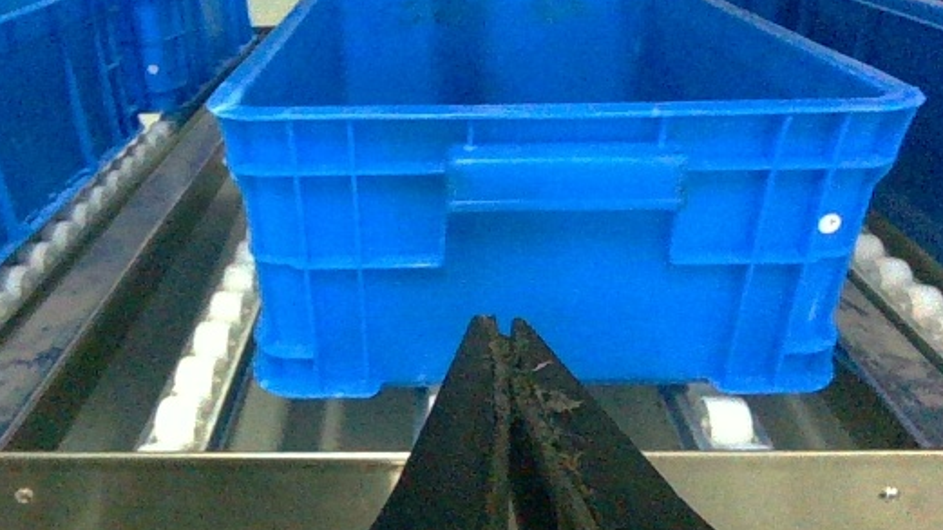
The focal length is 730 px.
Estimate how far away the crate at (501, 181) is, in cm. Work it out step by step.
Physical size ≈ 29.4 cm
Endpoints: (240, 184), (879, 178)
Apparent size = √((879 - 240)² + (184 - 178)²) = 639 px
Distance from the camera = focal length · physical size / apparent size = 730 · 29.4 / 639 = 33.6 cm
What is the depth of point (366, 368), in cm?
37.8
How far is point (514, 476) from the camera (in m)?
0.083
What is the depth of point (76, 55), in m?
0.653
